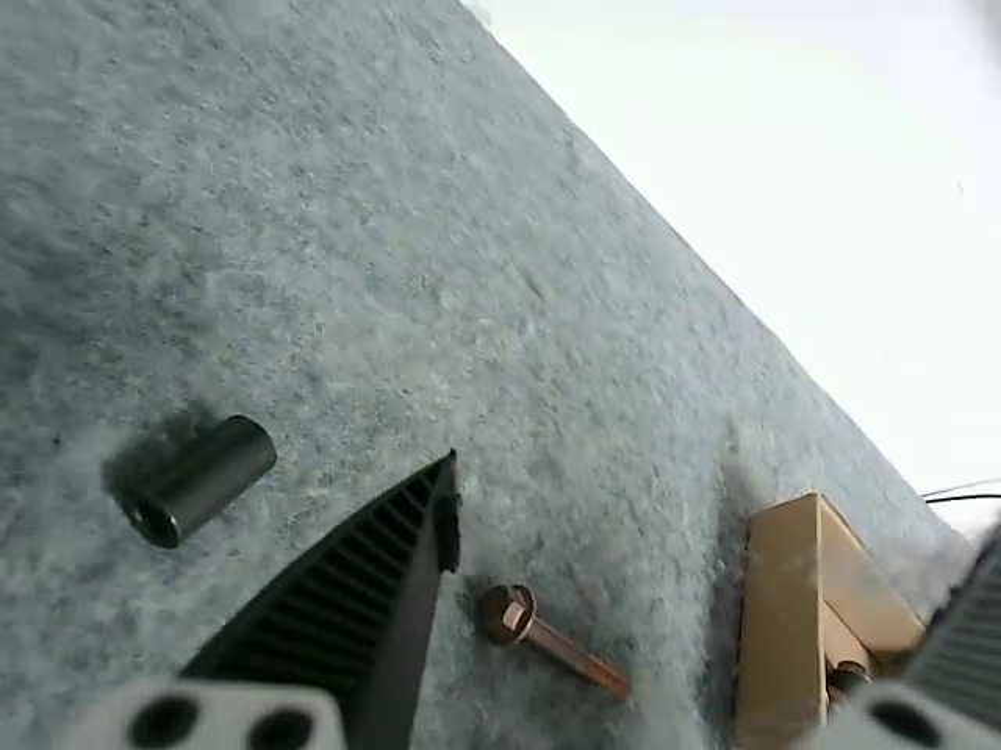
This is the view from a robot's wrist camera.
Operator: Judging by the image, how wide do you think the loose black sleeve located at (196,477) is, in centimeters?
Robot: 2
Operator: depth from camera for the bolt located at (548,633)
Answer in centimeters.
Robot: 23
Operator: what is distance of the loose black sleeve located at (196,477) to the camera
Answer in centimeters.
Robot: 16
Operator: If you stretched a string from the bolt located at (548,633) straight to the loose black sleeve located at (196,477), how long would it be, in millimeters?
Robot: 124
